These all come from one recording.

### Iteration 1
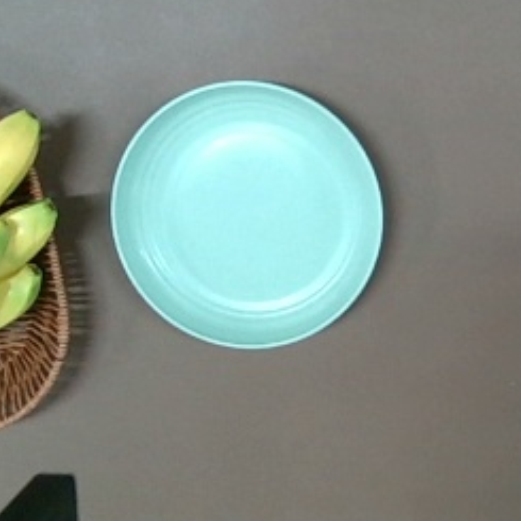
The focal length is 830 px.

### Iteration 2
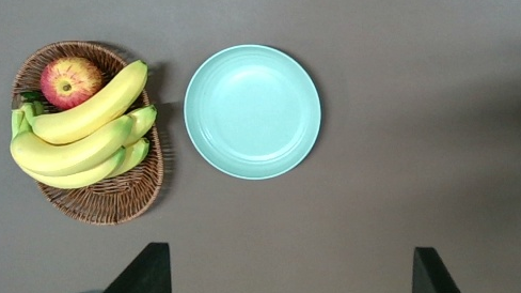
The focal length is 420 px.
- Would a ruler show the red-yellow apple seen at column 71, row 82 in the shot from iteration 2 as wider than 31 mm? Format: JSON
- {"value": true}
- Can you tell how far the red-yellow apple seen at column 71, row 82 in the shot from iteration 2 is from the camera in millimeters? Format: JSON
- {"value_mm": 548}
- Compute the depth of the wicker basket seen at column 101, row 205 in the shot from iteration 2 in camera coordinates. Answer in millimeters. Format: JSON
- {"value_mm": 641}
